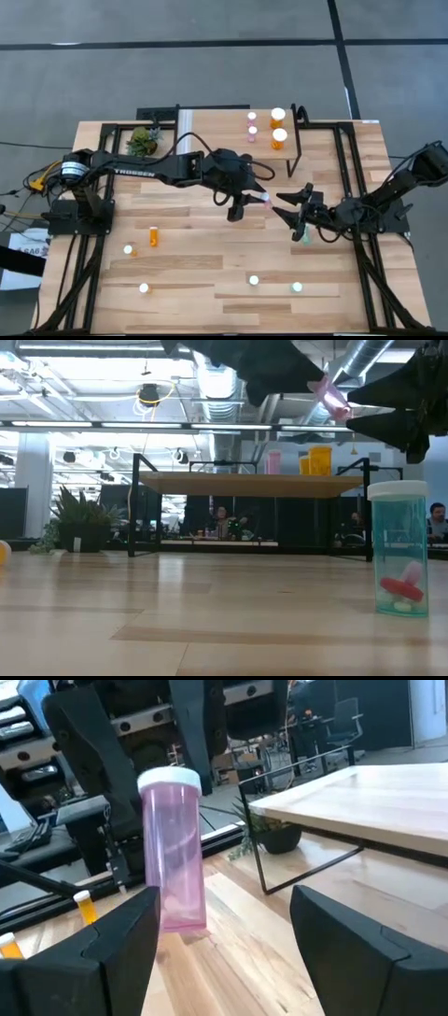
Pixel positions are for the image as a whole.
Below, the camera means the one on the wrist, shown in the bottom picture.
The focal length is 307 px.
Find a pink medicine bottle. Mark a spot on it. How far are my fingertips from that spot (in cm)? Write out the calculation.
Where the fingertips would meet: pixel (228, 899), depth ≈ 10.9 cm
Pink medicine bottle: pixel (174, 850), depth ≈ 11.6 cm
Ahead = object depth - fingertip depth = 11.6 - 10.9 = 0.7 cm
Right of the fingertips ≈ -2.0 cm
Down from the fingertips ≈ -1.7 cm
Total distance = √(ahead² + right² + down²) = √(0.7² + (-2.0)² + (-1.7)²) = 2.7 cm
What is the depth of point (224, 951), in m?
0.385
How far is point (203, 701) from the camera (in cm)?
15.6
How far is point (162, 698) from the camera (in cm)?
18.4
